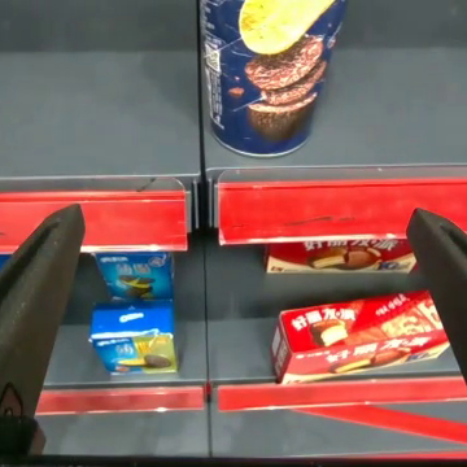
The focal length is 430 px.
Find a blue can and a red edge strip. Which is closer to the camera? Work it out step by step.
Blue can: pixel (267, 36), depth ~ 20.8 cm
Red edge strip: pixel (184, 397), depth ~ 55.0 cm
Compare the depths: 20.8 < 55.0
Closer to the camera: blue can
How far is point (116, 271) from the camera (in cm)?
54.1
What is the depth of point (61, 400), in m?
0.543
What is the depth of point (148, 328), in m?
0.477
